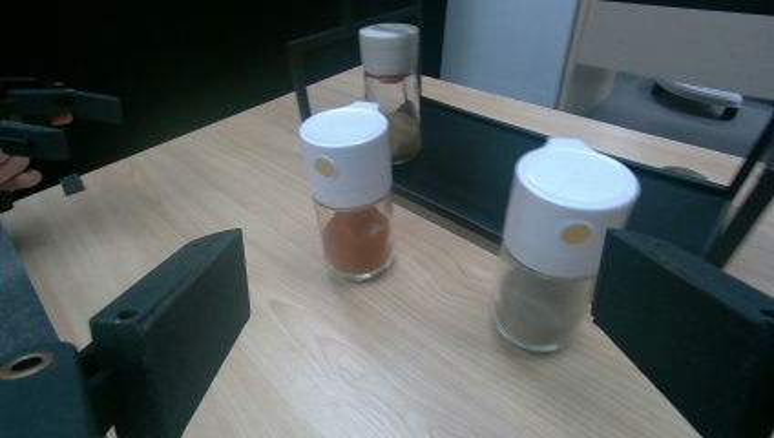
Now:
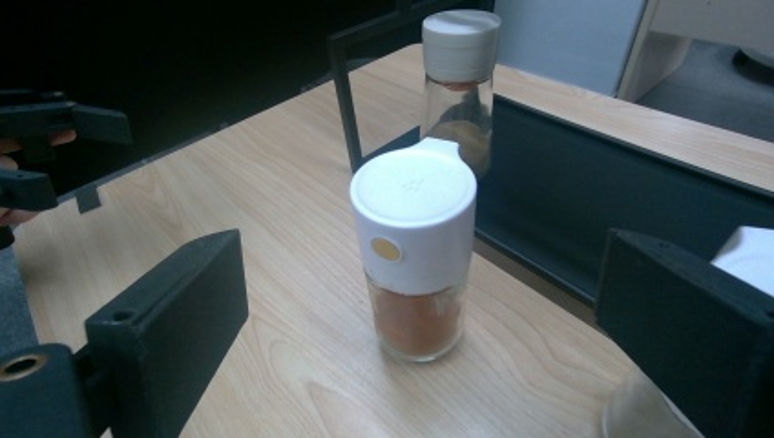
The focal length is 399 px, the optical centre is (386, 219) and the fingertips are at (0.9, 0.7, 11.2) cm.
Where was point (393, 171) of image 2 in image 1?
[331, 120]
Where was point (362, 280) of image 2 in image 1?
[315, 230]
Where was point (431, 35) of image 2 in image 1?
[365, 39]
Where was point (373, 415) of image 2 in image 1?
[323, 318]
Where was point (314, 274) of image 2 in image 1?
[276, 230]
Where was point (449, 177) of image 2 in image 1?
[371, 121]
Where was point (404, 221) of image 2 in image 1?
[336, 143]
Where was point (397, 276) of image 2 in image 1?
[333, 191]
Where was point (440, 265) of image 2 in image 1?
[367, 179]
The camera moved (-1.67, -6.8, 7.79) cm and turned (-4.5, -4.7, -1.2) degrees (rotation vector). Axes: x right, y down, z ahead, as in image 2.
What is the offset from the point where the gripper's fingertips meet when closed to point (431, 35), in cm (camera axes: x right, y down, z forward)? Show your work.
Same point in image 1: (365, 39)
Lens distortion: small
Without the rotation = (365, 39) rotated by (4.5, 4.7, 1.2) degrees = (402, 0)
Disparity in y = 0 - 35 = -35 px
Pixels from centre = 0 - 219 = -219 px
Depth = (focal length * move down - pixels from centre * move ahead) / disparity = (399 * (-6.8) - (-219) * 7.79) / (-35) = (-2713.2 - (-1706.01)) / (-35) = -1007.19 / (-35) = 28.8 cm
Right of the camera = (x - centre x) * depth / focal length = (431 - 386) * 28.8 / 399 = 3.2 cm
Down from the camera = (y - centre y) * depth / focal length = (35 - 219) * 28.8 / 399 = -13.3 cm
From the fingertips = (right, down, depth) - fingertips = (3.2, -13.3, 28.8) - (0.9, 0.7, 11.2) = (2.3, -14.0, 17.6) cm
Is that point where the fingertips would close? no
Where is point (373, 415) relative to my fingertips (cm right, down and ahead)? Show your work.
Same point in image 1: (323, 318)
Lens distortion: small
Without the rotation = (323, 318) rotated by (4.5, 4.7, 1.2) degrees = (355, 284)
Disparity in y = 284 - 415 = -131 px
Pixels from centre = 284 - 219 = 65 px
Depth = (focal length * move down - pixels from centre * move ahead) / disparity = (399 * (-6.8) - 65 * 7.79) / (-131) = (-2713.2 - 506.35) / (-131) = -3219.55 / (-131) = 24.6 cm
Right of the camera = (x - centre x) * depth / focal length = (373 - 386) * 24.6 / 399 = -0.8 cm
Down from the camera = (y - centre y) * depth / focal length = (415 - 219) * 24.6 / 399 = 12.1 cm
From the fingertips = (right, down, depth) - fingertips = (-0.8, 12.1, 24.6) - (0.9, 0.7, 11.2) = (-1.7, 11.4, 13.4) cm
Is that point where the fingertips would close? no
